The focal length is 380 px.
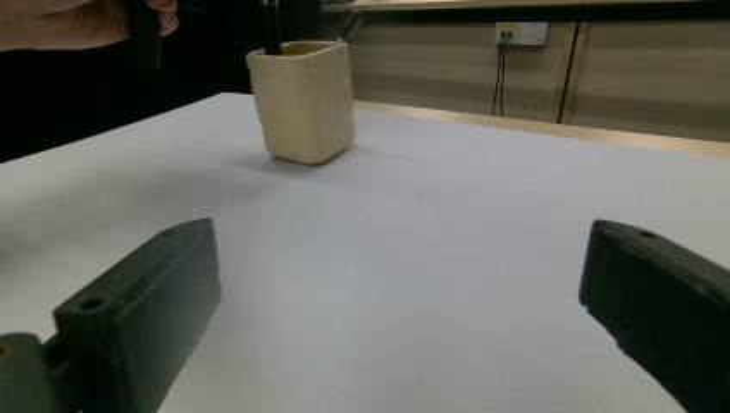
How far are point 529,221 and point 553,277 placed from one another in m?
0.061

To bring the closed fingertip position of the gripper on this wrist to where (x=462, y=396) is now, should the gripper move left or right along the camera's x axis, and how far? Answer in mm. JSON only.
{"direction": "right", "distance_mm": 35}

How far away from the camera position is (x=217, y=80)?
986 mm

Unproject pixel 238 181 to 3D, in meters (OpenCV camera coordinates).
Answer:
(-0.124, -0.024, 0.368)

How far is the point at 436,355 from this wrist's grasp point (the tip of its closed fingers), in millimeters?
103

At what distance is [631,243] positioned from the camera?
0.079m

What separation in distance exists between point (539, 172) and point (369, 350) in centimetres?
23.7

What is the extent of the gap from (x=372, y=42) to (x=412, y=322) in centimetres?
161.2

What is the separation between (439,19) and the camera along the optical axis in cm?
111.0

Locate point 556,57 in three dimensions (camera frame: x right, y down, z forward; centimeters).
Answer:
(67.8, -52.2, 130.8)

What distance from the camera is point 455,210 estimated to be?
295 mm

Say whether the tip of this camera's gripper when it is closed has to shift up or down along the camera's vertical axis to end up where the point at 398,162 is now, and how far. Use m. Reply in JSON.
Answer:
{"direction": "up", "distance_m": 0.050}

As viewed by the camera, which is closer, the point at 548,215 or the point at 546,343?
the point at 546,343

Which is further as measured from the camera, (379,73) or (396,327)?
(379,73)

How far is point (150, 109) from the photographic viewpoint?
862 millimetres

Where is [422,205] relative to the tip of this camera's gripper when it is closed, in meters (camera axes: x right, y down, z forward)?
(0.039, -0.007, 0.193)

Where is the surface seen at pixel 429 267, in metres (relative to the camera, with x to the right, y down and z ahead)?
(0.042, 0.040, 0.240)

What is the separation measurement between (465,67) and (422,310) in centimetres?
144.5

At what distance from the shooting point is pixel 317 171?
0.375 meters

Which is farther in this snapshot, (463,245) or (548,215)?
(548,215)

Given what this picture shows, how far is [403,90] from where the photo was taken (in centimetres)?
164.9

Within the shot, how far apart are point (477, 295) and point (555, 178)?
0.168m

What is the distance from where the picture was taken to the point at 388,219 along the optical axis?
0.291 metres

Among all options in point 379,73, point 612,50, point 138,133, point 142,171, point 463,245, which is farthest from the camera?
point 379,73

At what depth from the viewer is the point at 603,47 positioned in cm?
123.9

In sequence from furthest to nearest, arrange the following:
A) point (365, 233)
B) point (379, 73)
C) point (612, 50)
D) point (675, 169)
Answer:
point (379, 73), point (612, 50), point (675, 169), point (365, 233)

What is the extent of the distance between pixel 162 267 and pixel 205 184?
0.327 meters
